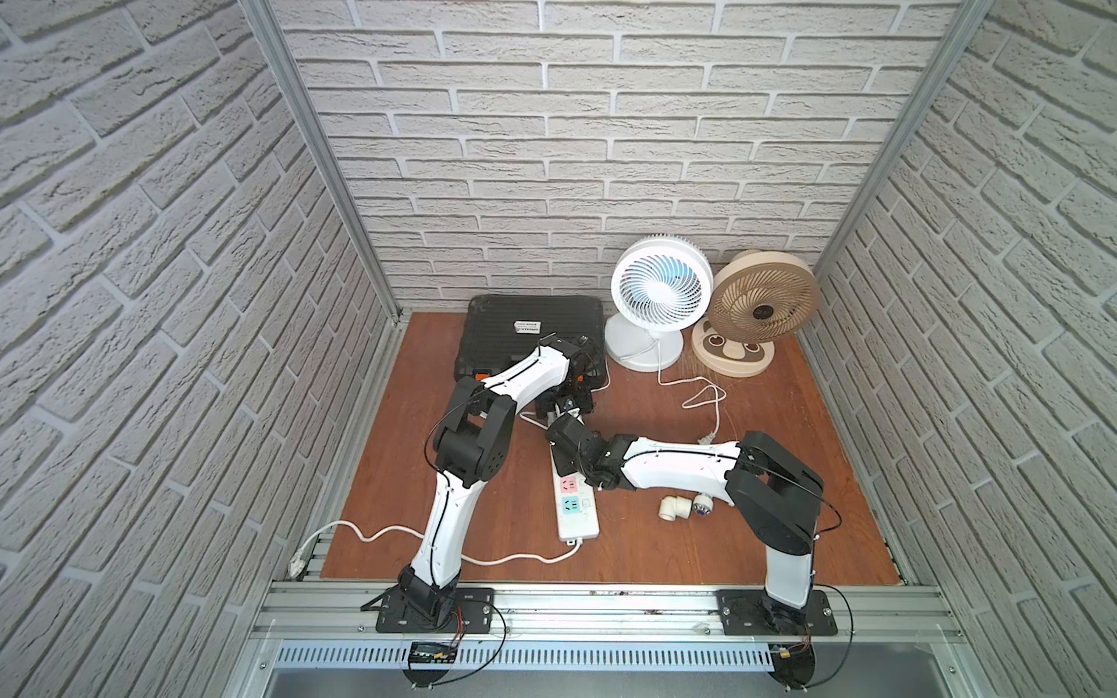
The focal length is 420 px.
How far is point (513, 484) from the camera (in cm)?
90.8
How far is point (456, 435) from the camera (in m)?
0.591
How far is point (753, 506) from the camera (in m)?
0.477
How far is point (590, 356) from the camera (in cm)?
86.8
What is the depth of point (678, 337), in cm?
115.6
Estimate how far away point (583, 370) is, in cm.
79.2
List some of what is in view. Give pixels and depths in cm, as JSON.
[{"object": "white fan cable with plug", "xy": [709, 438], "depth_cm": 93.7}, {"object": "white desk fan", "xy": [658, 293], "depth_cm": 93.4}, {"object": "white cylindrical adapter", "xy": [671, 508], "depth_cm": 84.7}, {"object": "black plastic tool case", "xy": [494, 330], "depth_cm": 108.1}, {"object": "beige bear desk fan", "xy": [759, 301], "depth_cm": 92.3}]
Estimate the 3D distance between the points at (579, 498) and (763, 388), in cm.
55.5
